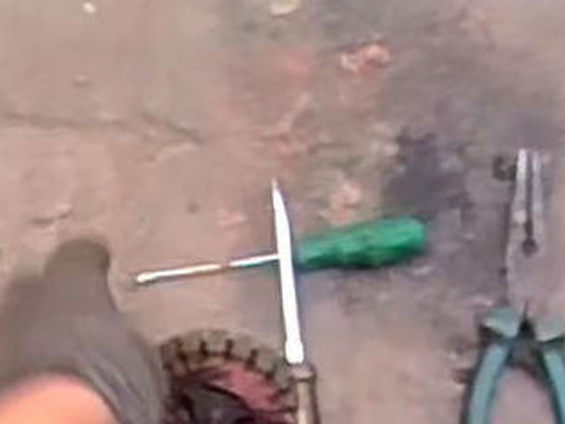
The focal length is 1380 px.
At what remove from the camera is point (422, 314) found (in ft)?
2.37

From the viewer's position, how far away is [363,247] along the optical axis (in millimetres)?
707

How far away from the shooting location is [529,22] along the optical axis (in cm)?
75.9

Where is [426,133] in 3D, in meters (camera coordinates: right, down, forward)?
(0.077, -0.042, 0.744)

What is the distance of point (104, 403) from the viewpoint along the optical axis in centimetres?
49.1

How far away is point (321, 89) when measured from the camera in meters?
0.75

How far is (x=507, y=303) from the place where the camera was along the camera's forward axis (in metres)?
0.71

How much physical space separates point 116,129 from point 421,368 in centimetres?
20.5

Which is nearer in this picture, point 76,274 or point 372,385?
point 76,274

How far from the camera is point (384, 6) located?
0.76 meters

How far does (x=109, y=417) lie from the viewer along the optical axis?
0.49 meters

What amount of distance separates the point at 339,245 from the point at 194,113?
0.11 m

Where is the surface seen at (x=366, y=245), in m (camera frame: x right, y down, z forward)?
(0.043, 0.017, 0.707)

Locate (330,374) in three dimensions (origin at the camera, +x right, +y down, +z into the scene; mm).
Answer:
(25, 84, 712)

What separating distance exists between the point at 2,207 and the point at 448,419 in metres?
0.26

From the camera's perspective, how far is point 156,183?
73.0cm

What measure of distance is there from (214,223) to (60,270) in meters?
0.15

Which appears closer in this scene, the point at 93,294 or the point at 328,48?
the point at 93,294

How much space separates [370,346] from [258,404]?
84 mm

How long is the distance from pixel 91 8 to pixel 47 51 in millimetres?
33

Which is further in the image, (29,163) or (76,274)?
(29,163)
